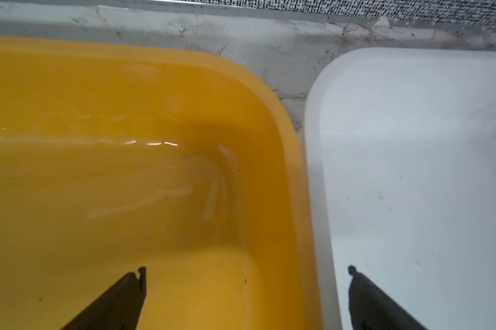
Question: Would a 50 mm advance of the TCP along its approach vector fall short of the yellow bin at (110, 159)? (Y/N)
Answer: Y

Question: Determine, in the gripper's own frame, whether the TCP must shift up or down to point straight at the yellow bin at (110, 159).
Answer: up

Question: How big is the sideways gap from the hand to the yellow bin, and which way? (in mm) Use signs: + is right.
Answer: -92

